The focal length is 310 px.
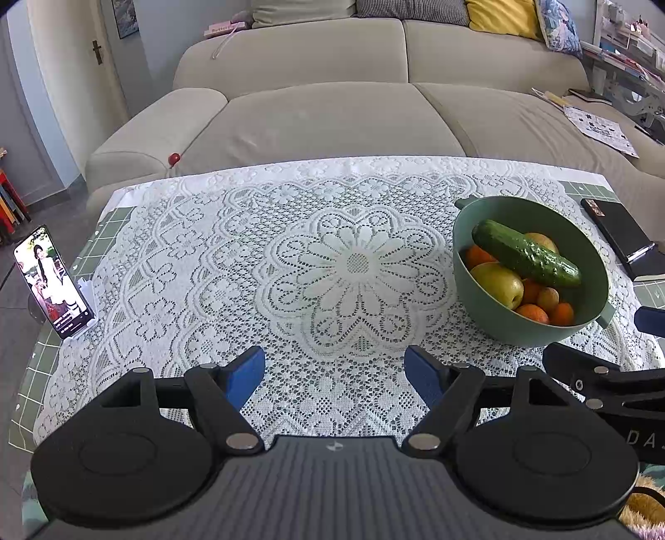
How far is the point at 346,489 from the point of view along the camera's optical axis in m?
0.048

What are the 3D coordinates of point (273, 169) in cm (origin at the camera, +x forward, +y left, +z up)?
(57.3, 11.9, 21.1)

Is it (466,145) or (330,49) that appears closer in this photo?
(466,145)

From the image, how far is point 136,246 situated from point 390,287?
1.394ft

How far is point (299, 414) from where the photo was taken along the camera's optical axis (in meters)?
0.273

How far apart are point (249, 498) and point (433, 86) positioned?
121.1 cm

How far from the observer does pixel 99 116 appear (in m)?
1.809

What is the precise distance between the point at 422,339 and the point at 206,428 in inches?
11.04

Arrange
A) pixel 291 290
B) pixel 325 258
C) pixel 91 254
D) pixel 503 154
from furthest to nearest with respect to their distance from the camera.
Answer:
pixel 503 154 > pixel 91 254 > pixel 325 258 > pixel 291 290

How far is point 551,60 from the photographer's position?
883 mm

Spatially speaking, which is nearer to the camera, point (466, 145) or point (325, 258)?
point (325, 258)

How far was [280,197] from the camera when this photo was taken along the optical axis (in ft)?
1.656

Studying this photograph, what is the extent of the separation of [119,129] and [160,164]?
0.296 m

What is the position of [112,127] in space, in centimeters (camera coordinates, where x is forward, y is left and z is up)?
(201.0, 198.7, 134.7)

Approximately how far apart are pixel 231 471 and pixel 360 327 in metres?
0.284

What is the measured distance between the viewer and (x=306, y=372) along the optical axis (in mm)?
301

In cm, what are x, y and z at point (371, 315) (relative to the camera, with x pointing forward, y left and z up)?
(34.1, -4.2, -4.2)

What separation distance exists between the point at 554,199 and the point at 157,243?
72.0 cm

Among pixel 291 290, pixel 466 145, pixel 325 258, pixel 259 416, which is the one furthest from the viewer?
pixel 466 145

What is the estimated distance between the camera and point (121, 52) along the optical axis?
64.53 inches

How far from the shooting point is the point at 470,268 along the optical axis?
341 millimetres

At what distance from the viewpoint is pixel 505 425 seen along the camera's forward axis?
60mm
